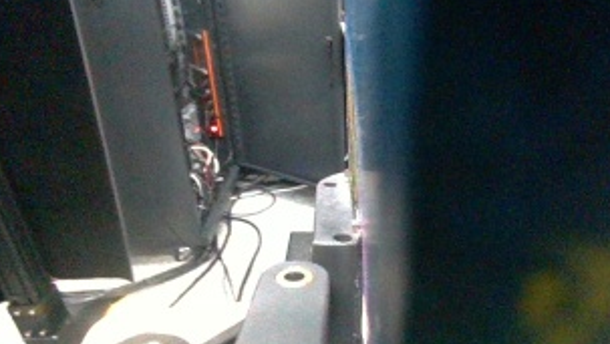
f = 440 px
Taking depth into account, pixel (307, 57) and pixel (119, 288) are 0.98m apart.
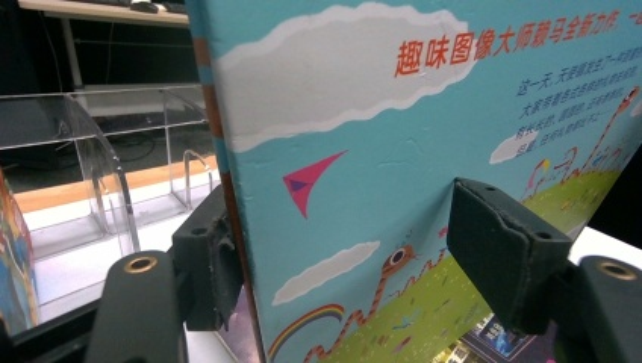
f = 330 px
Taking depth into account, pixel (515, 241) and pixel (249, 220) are 0.06m apart.
